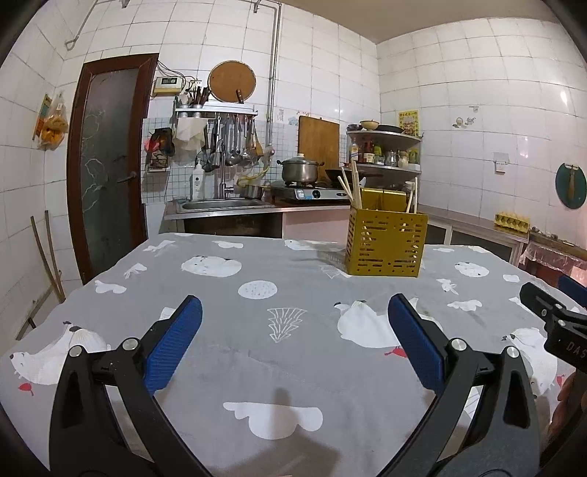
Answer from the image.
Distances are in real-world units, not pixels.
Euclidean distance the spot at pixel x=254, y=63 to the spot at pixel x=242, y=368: 1.9 m.
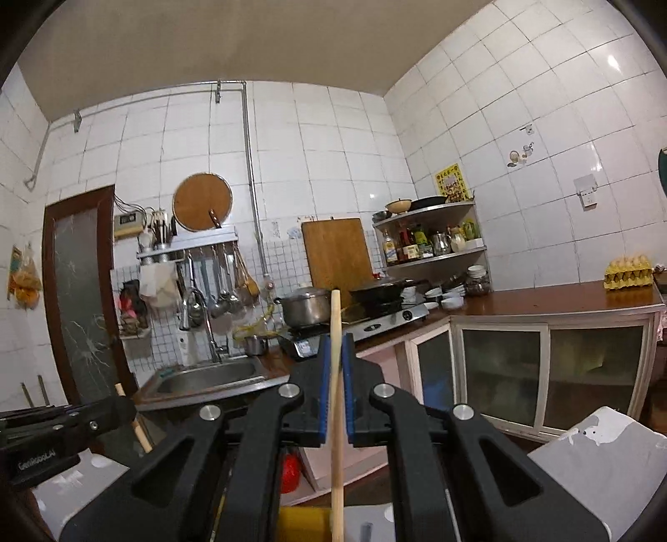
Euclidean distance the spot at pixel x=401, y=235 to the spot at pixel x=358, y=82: 1.5 m.
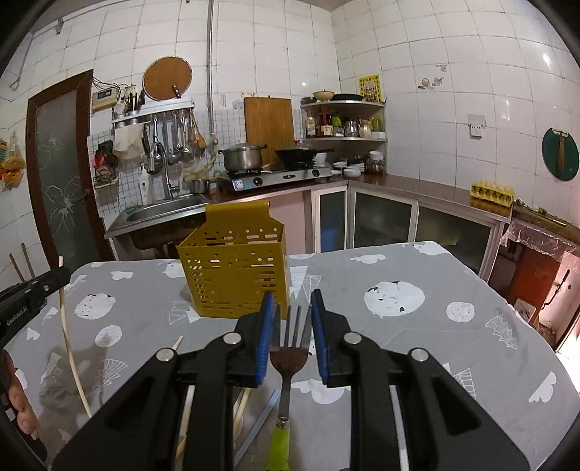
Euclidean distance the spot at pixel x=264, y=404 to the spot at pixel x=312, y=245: 1.4 m.
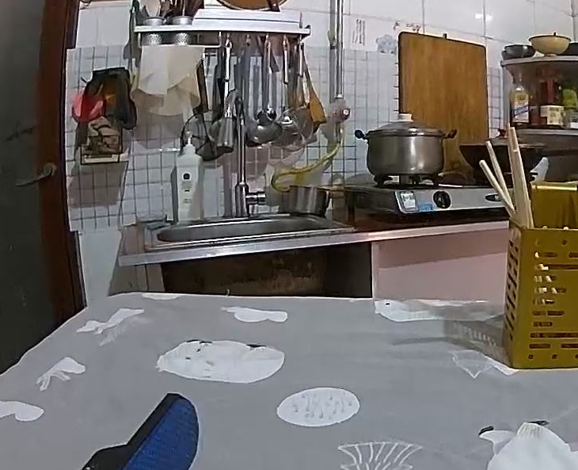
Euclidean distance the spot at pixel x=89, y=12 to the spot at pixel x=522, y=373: 1.6 m.
